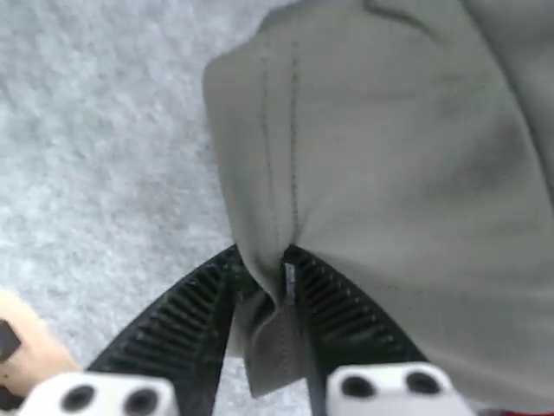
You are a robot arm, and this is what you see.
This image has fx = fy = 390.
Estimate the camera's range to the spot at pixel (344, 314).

9.8 cm.

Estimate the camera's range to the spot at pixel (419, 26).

11.1 cm.

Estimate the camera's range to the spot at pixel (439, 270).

13.6 cm.

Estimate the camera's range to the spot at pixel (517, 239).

13.0 cm.

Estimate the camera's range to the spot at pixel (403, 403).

7.3 cm.

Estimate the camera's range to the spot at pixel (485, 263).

13.4 cm.

